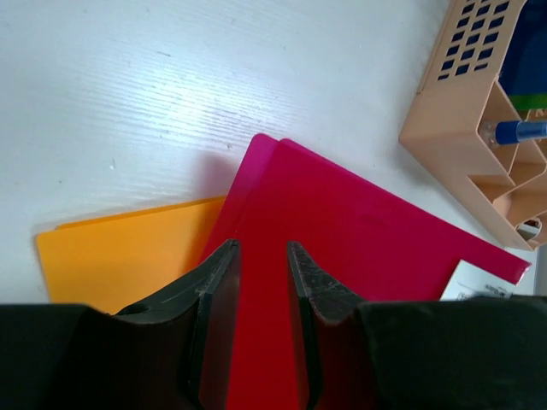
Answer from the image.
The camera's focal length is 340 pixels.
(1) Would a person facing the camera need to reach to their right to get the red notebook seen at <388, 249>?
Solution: no
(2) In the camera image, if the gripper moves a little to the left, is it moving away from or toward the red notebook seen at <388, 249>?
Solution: away from
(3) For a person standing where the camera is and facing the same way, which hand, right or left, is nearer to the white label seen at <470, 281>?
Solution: right
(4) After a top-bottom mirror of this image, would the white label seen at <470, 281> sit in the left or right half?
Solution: right
